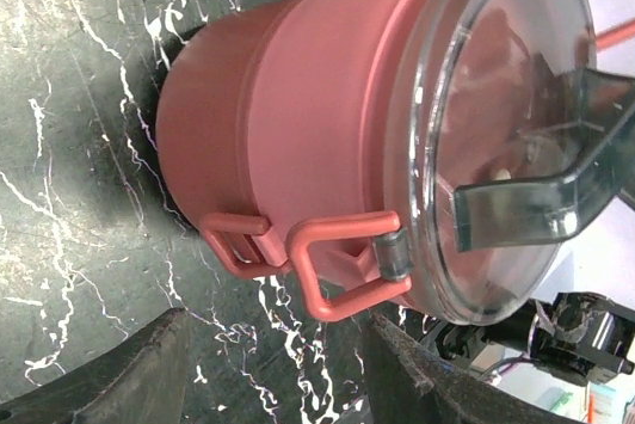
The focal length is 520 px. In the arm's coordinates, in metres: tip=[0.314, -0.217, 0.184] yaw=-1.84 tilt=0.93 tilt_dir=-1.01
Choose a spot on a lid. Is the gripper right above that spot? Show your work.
Lid: pixel (513, 128)
Where the gripper would land: (62, 232)
Offset right in the image: about 0.103 m
Offset up in the image: about 0.054 m
Image right, in the arm's axes = (cos(yaw), sin(yaw)) = (cos(-1.84), sin(-1.84)) = (-0.266, -0.964)
Image up, in the arm's axes = (-sin(yaw), cos(yaw)) = (0.964, -0.266)
Move = offset right * image right + offset up * image up = 0.103 * (-0.266, -0.964) + 0.054 * (0.964, -0.266) = (0.025, -0.114) m
New position = tip + move = (0.314, -0.217) + (0.025, -0.114) = (0.339, -0.331) m
Length of the move = sqrt(0.025^2 + (-0.114)^2) = 0.117 m
Lined up (within 0.02 m)? 0.117 >= 0.02, so no
